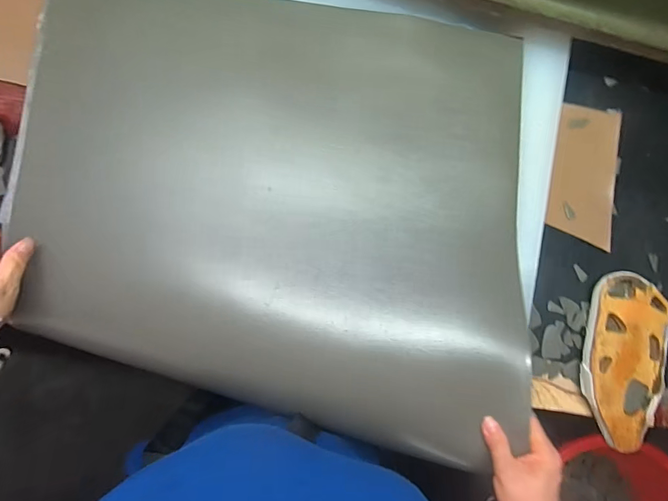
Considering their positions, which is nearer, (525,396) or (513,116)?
(525,396)

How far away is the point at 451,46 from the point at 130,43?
14.88 inches

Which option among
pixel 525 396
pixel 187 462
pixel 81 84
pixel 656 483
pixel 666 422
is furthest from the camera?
pixel 656 483

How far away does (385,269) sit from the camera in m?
0.46

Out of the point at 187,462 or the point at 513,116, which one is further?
the point at 513,116

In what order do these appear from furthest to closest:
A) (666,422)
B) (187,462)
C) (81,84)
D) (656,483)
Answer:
(656,483)
(666,422)
(81,84)
(187,462)

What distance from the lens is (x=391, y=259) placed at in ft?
1.51

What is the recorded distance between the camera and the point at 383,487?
304 mm

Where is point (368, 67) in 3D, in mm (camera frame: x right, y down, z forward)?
(43, -222, 482)

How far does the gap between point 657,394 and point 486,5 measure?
0.53 meters

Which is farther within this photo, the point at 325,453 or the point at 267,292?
the point at 267,292

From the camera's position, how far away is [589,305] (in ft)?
1.68

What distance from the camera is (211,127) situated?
0.48 metres

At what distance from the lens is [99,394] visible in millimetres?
1354

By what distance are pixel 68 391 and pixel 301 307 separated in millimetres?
1211

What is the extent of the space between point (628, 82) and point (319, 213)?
0.47 metres

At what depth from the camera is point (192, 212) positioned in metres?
0.47

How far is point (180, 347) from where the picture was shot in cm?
44.9

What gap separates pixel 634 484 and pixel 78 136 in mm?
1106

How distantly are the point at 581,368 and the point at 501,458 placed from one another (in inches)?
7.56

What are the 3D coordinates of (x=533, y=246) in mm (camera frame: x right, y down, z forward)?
(246, -5, 481)

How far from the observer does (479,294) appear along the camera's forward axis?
45.1 centimetres

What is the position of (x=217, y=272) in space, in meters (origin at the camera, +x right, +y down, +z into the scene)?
(-0.125, 0.023, 0.454)
